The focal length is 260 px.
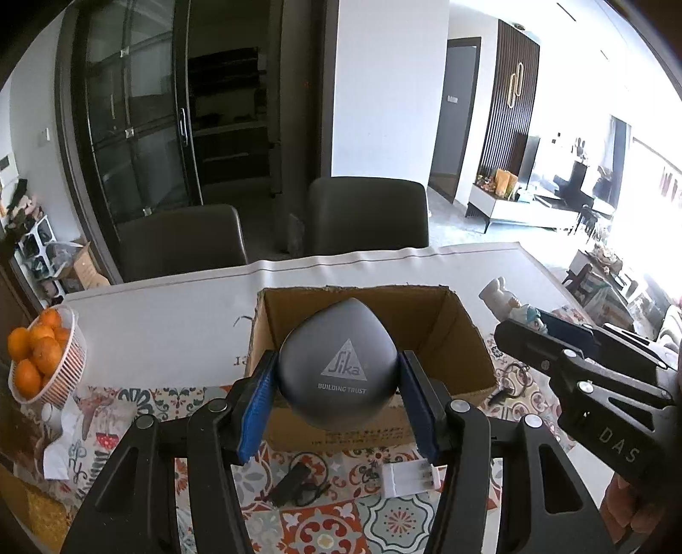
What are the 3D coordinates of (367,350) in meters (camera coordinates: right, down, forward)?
(0.012, 0.025, 0.106)

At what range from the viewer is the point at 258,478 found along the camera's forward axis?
0.848ft

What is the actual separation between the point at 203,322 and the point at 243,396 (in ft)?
1.39

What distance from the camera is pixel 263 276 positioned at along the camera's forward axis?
21.43 inches

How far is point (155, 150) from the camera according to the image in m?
1.02

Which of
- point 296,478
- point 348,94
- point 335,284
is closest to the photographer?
point 296,478

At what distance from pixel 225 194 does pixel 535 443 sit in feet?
10.29

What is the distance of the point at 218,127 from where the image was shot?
7.892ft

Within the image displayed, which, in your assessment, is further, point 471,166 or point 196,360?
point 471,166

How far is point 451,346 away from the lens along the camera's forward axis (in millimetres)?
308

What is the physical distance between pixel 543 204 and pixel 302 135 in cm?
279.1

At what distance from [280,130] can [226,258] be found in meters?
1.06

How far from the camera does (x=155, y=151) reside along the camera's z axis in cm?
102.0

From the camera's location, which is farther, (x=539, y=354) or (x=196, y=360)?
(x=196, y=360)

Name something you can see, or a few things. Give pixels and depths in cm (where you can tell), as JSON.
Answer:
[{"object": "patterned tablecloth", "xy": [333, 524]}, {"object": "black clip", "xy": [294, 482], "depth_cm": 24.0}, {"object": "open cardboard box", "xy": [465, 341], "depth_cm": 27.6}, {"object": "key ring", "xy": [510, 379]}, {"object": "white plug-like block", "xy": [407, 480], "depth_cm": 25.8}]

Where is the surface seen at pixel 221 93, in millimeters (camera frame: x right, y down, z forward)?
(-1358, -2273, 2182)

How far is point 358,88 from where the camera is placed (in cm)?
99.8

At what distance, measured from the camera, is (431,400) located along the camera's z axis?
0.08 meters
